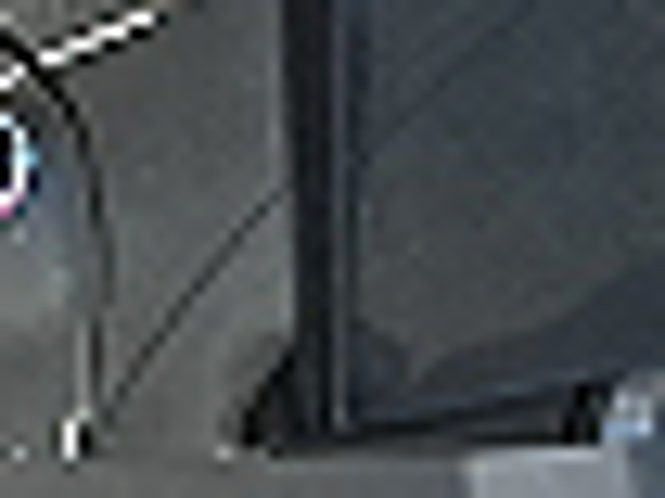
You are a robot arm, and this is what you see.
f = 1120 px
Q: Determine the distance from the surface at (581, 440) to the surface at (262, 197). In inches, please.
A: 9.4 inches
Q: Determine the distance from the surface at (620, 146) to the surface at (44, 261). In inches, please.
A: 11.6 inches
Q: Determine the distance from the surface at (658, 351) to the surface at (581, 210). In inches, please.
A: 2.9 inches
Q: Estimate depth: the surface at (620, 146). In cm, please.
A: 47.5 centimeters
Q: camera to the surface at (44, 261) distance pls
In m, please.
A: 0.594 meters
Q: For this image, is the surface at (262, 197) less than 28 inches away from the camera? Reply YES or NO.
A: YES
